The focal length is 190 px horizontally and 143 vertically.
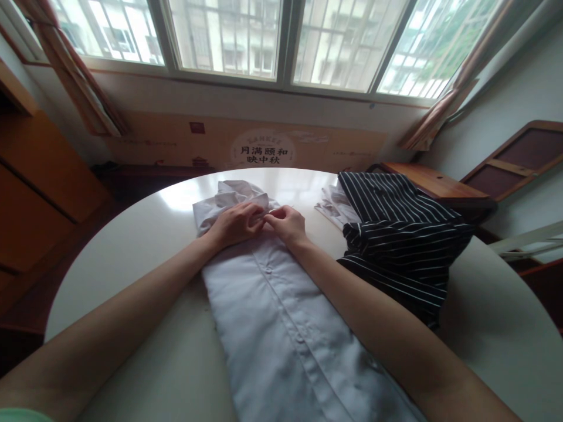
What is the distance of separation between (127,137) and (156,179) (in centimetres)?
41.7

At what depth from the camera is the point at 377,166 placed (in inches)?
61.23

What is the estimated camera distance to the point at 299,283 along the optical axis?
27.3 cm

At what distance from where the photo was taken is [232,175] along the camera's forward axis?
1961mm

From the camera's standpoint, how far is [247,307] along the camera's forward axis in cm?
23.5

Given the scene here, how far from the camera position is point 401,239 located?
276 mm

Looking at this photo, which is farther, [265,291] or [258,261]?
[258,261]

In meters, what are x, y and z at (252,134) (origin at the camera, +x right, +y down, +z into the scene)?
(-0.223, -0.773, 1.415)

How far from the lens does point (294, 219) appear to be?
12.82 inches

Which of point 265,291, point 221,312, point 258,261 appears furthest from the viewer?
point 258,261

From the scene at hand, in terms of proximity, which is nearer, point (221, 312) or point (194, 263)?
point (221, 312)

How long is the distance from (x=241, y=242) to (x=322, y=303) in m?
0.171

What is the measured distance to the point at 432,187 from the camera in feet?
4.167

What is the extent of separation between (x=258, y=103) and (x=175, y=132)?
641mm

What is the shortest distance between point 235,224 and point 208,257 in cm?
7.8

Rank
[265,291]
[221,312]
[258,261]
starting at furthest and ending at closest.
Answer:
[258,261] > [265,291] > [221,312]

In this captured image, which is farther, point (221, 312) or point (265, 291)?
point (265, 291)

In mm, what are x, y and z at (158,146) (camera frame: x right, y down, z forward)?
(-923, -643, 1388)

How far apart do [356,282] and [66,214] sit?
148.7 centimetres

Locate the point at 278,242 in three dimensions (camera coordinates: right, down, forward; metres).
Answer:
(-0.005, 0.076, 0.334)

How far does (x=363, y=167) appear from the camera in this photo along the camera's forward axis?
5.626 ft

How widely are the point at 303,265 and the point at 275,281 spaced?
5.4 centimetres

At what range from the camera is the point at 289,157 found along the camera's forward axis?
159.0cm
